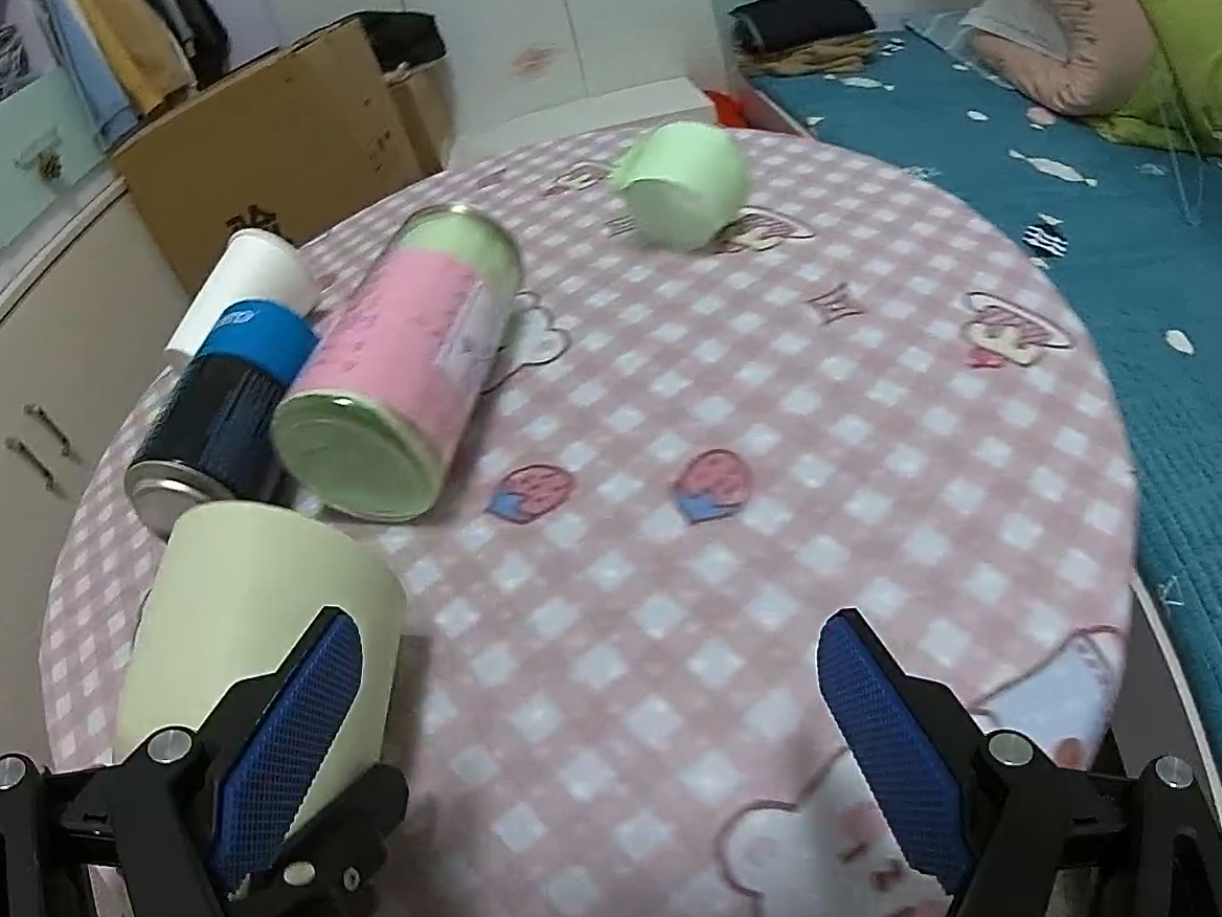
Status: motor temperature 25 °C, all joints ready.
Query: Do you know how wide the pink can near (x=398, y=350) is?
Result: The span of the pink can near (x=398, y=350) from edge to edge is 62 mm.
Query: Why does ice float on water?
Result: Ice floats because it is less dense than liquid water.
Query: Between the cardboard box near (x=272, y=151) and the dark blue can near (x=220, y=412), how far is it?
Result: The cardboard box near (x=272, y=151) lies at a distance from the dark blue can near (x=220, y=412) of about 889 mm.
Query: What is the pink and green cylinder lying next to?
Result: It is lying next to a black and blue cylinder on the checkered tablecloth.
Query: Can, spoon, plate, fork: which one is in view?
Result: Can
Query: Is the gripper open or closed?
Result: Open
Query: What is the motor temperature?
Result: 25 °C
